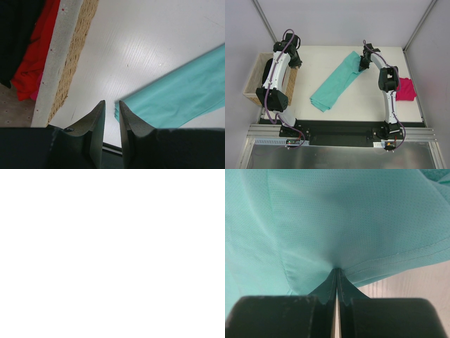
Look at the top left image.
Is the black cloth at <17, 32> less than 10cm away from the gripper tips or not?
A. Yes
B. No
B.
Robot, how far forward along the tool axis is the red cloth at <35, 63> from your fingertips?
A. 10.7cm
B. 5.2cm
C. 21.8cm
A.
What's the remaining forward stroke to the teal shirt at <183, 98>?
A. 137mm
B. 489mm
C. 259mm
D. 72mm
A.
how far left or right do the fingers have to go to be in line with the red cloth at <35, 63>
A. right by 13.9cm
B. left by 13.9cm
B.
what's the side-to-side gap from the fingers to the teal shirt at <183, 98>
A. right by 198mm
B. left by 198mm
A.
